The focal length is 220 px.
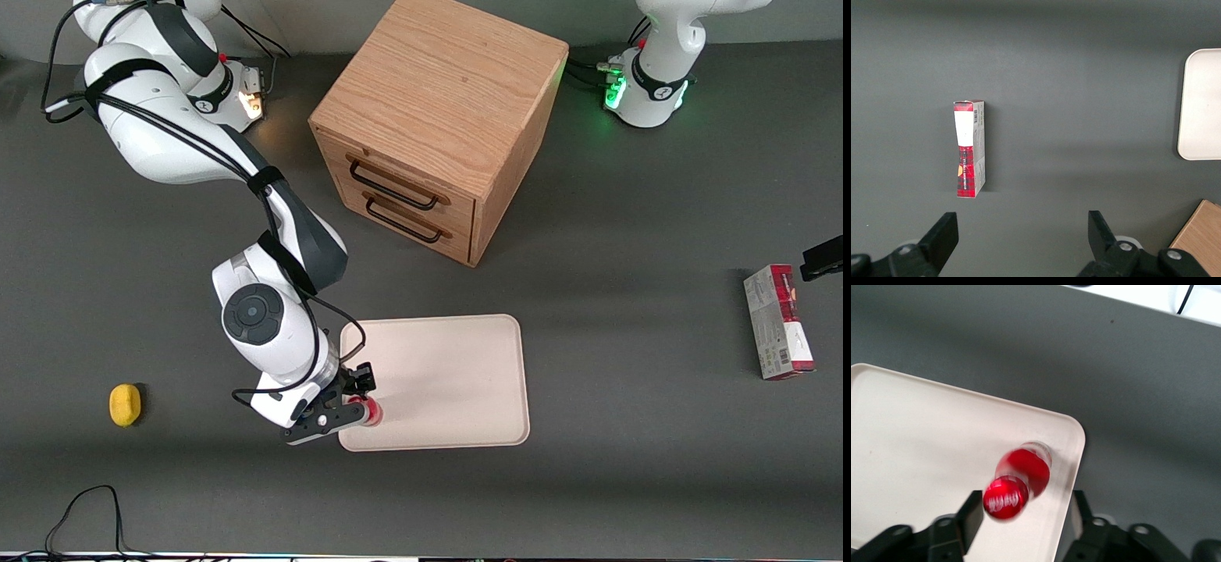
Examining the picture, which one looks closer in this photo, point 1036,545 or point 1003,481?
point 1003,481

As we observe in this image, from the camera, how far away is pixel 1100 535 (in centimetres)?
9.2

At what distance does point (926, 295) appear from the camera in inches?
13.62

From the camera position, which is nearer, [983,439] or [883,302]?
[983,439]

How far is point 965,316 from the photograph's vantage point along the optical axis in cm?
34.1

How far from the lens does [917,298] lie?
0.346 m

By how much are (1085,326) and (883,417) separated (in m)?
0.337

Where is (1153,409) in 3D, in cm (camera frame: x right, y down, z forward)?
(16.4, -2.1, 31.7)

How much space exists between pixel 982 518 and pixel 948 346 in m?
0.285

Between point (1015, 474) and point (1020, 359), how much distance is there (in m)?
0.219

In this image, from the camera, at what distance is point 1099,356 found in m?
0.326

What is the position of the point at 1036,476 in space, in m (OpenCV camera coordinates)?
(-0.002, 0.047, 0.197)

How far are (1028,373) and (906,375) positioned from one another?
0.188 meters

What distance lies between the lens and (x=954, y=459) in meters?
0.329

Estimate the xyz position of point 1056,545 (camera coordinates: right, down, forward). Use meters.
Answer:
(0.025, 0.173, 0.314)

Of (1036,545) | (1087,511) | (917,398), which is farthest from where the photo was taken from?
(917,398)

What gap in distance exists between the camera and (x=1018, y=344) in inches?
13.14

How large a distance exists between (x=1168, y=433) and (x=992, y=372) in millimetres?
270

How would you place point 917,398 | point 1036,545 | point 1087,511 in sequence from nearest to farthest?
point 1087,511, point 1036,545, point 917,398

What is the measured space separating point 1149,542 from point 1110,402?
10.00 inches

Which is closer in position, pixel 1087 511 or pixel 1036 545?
pixel 1087 511

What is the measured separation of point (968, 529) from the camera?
117 mm

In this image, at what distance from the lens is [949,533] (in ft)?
0.315
